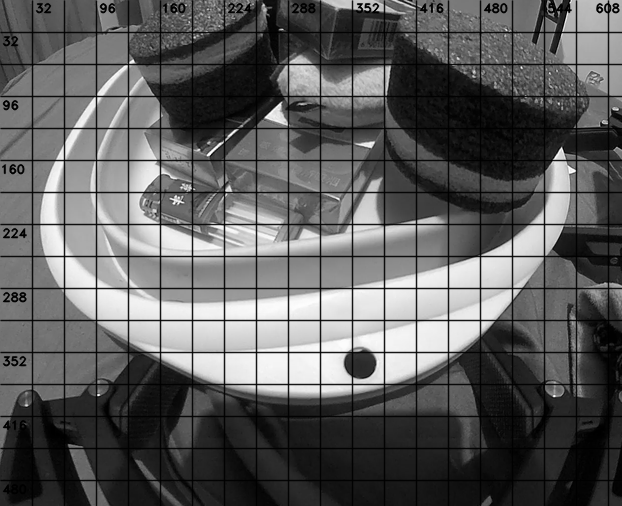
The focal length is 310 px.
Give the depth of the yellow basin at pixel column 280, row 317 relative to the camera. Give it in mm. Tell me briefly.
Maybe 67 millimeters.

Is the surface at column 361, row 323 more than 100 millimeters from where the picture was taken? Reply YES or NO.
NO

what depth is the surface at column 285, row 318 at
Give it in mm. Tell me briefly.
67 millimeters from the camera.

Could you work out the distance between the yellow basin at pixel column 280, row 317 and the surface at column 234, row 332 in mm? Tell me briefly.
Just about 11 millimeters.

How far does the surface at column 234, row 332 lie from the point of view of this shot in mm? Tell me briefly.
67 millimeters.

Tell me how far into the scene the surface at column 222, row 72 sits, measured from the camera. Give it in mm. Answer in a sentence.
It's 94 millimeters away.

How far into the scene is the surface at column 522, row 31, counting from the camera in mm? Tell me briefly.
Roughly 1079 millimeters from the viewpoint.

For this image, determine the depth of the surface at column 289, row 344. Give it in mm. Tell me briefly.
About 67 millimeters.

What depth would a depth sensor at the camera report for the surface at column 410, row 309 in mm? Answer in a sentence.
It's about 67 millimeters away.

